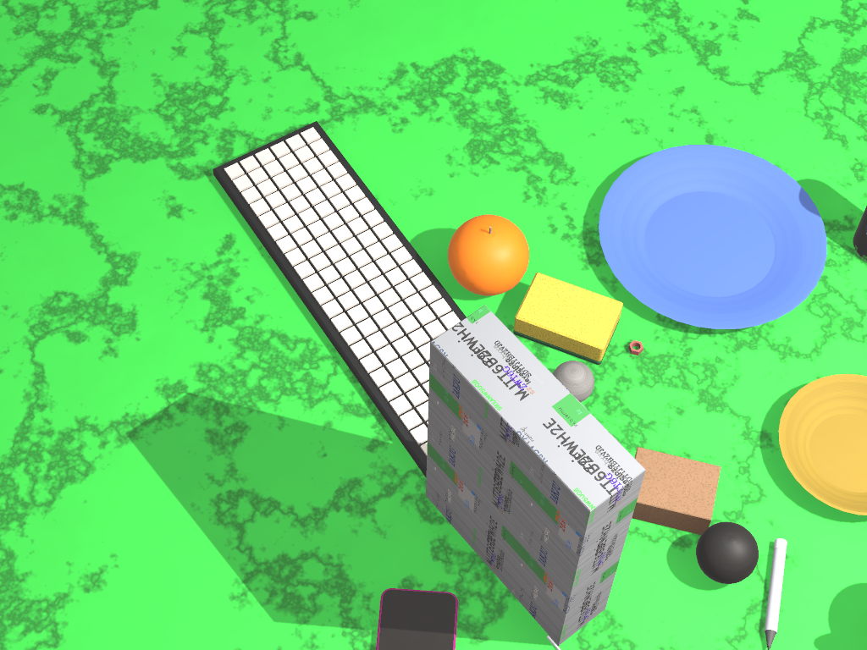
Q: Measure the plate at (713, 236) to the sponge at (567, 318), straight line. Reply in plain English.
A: My estimate is 0.7 feet.
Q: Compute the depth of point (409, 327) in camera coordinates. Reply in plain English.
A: About 5.1 feet.
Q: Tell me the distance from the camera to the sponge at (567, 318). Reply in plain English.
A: I'd estimate 5.1 feet.
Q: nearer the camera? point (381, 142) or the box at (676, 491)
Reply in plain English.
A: I'd say the box at (676, 491).
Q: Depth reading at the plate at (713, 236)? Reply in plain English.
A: The depth is 5.4 feet.
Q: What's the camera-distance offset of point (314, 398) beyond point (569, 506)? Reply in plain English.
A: Just about 1.1 feet.
